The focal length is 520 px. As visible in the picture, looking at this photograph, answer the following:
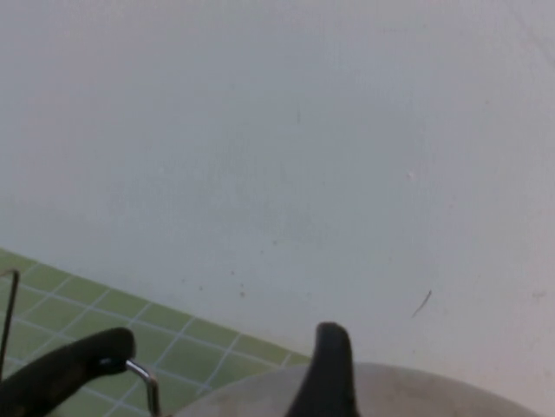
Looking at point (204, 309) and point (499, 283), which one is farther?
point (204, 309)

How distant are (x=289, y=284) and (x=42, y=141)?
0.803 ft

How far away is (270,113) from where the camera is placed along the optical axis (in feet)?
1.132

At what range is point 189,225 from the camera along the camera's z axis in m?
0.421

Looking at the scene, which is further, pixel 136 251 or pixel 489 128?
pixel 136 251

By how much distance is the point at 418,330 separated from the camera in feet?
1.218

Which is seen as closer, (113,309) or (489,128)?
(489,128)

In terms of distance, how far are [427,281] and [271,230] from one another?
0.115m

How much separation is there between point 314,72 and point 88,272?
0.993ft

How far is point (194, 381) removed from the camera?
1.289 ft

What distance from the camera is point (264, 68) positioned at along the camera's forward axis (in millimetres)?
332

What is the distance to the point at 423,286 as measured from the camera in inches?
13.91

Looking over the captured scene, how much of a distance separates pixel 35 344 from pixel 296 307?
8.14 inches

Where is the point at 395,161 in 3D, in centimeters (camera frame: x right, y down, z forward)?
(7.4, -3.6, 32.3)

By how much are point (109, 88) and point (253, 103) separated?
11.9cm

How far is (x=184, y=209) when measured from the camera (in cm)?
41.5

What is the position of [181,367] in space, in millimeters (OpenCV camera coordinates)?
(-72, 113, 405)

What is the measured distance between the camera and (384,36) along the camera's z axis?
0.965 ft

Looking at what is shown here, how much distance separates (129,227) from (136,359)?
0.112 meters

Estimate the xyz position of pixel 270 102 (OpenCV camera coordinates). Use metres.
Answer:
(-0.003, -0.076, 0.341)

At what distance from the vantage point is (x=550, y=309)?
322 mm
